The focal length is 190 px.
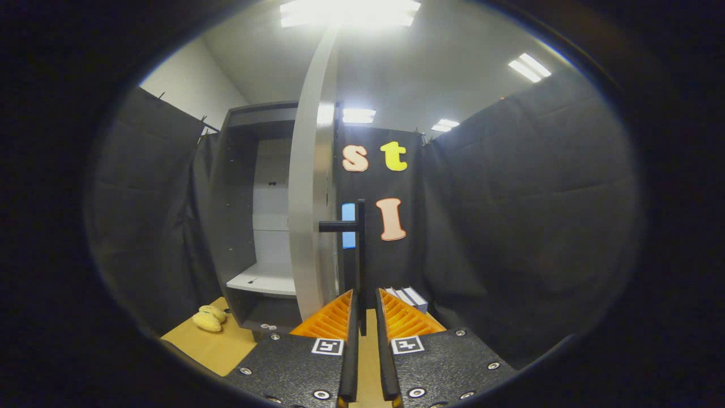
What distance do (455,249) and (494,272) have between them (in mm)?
306

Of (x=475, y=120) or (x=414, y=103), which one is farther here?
(x=414, y=103)

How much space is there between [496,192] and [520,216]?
0.593ft

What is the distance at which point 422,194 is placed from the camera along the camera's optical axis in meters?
1.219

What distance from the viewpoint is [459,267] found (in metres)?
0.932

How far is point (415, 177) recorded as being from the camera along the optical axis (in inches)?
48.45

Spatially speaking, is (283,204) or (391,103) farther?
(391,103)

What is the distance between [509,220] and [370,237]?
2.578 ft

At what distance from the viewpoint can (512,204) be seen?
0.621 metres

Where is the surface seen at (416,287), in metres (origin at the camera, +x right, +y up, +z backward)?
(0.344, -0.605, -1.155)

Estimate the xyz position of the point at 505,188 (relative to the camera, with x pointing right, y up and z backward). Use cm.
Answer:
(61.8, 11.4, -65.5)

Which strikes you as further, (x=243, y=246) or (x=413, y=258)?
(x=413, y=258)

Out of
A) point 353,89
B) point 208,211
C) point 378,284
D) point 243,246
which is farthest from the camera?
point 353,89

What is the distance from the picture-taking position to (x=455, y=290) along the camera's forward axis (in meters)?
0.930

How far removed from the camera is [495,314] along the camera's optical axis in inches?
24.25

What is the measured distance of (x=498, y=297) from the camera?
0.633 metres

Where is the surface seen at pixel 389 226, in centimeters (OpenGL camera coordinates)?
(14.5, -10.8, -115.6)

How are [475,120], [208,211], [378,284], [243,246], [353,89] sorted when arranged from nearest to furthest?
[208,211], [243,246], [475,120], [378,284], [353,89]

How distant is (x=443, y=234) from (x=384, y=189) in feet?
1.597

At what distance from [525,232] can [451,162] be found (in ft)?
2.089

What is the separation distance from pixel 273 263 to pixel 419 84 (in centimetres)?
241.8

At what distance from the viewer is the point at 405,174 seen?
4.002ft

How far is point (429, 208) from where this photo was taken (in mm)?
1150
